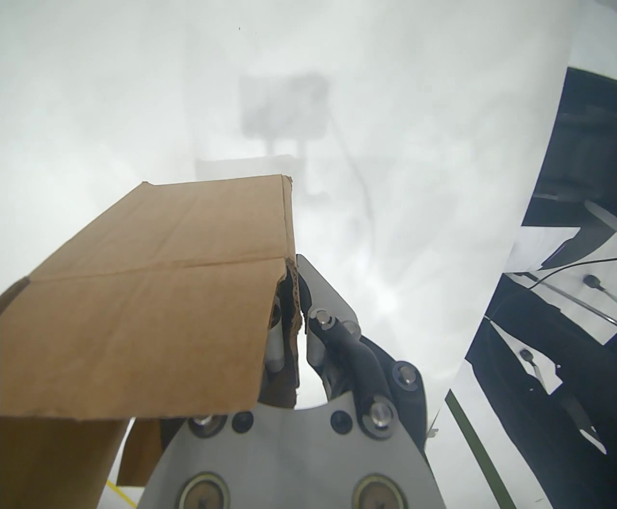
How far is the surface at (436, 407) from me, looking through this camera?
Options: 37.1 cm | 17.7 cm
37.1 cm
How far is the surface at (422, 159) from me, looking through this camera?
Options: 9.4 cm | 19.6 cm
19.6 cm
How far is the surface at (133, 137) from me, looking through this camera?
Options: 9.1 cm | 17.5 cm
17.5 cm
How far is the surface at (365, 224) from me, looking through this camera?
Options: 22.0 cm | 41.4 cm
22.0 cm
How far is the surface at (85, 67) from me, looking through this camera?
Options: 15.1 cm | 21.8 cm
15.1 cm
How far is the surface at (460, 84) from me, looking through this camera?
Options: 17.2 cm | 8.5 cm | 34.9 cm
17.2 cm
